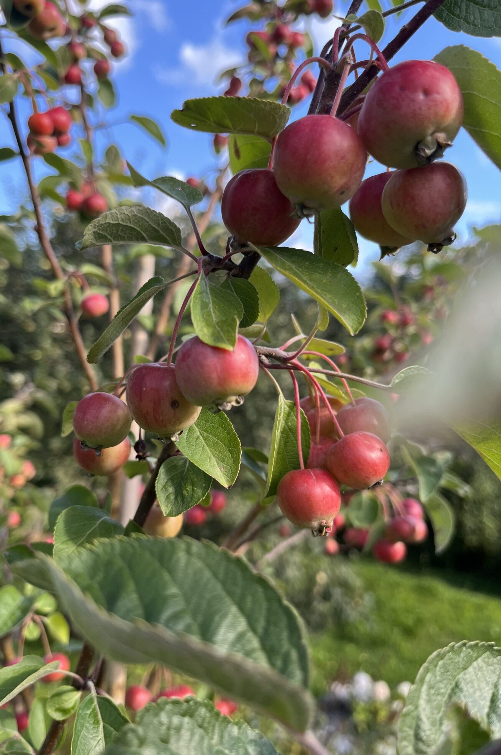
> What is the depth value of the crabapple near (411, 113) in cm?
As far as I can tell, the crabapple near (411, 113) is 17.8 centimeters from the camera.
> I wonder which is bigger, the cluster of crabapples near (341, 160) or the thin red stem near (298, 418).
Judging true size, the larger of the cluster of crabapples near (341, 160) and the thin red stem near (298, 418) is the cluster of crabapples.
> Seen from the camera, which is farther off, the cluster of crabapples near (341, 160) or the green leaf near (172, 625)?
Depth comparison of the cluster of crabapples near (341, 160) and the green leaf near (172, 625): the farther is the cluster of crabapples.
